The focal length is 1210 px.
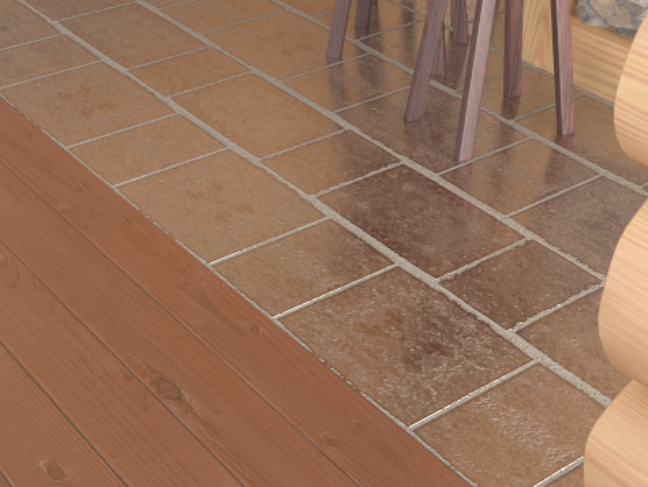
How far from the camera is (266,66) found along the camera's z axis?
170 inches

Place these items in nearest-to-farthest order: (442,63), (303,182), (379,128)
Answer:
1. (303,182)
2. (379,128)
3. (442,63)

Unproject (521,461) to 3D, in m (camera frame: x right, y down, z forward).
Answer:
(0.43, 0.47, 2.62)

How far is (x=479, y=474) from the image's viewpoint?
2.58 metres

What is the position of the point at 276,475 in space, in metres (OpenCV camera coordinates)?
(-0.10, 0.49, 2.58)

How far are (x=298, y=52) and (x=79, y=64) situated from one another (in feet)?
2.58

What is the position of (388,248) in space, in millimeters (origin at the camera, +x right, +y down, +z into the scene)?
(176, 15, 3319)

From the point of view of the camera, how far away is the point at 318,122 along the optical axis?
395 cm

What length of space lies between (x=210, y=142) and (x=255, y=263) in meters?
0.71

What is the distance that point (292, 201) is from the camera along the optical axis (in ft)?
11.6

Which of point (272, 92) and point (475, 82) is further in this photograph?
point (272, 92)

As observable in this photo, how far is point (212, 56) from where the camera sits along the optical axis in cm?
438

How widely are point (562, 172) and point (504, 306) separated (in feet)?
2.45

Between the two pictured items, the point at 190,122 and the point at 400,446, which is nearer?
the point at 400,446

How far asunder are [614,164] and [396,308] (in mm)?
1048

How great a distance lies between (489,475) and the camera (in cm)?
258

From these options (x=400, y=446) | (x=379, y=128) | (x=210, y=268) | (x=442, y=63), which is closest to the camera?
(x=400, y=446)

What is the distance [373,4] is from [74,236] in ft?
6.38

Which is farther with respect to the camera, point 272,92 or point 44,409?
point 272,92

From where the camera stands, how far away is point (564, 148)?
3817 mm

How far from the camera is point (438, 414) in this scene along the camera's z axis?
275 centimetres

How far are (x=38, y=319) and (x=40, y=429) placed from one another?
0.41m

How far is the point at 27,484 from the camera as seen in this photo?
100 inches
